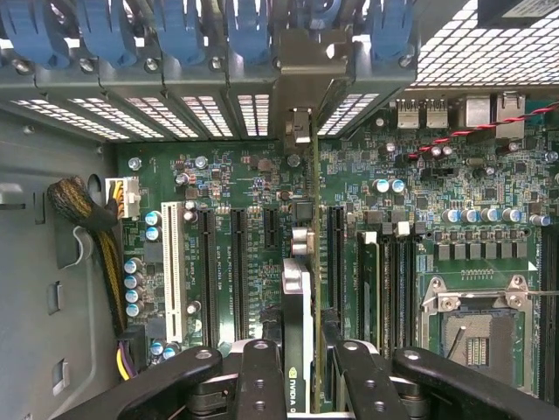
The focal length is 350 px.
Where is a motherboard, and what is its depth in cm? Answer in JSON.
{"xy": [431, 238], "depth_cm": 22.5}
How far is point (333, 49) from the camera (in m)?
0.108
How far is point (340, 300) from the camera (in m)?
0.221
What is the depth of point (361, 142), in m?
0.220
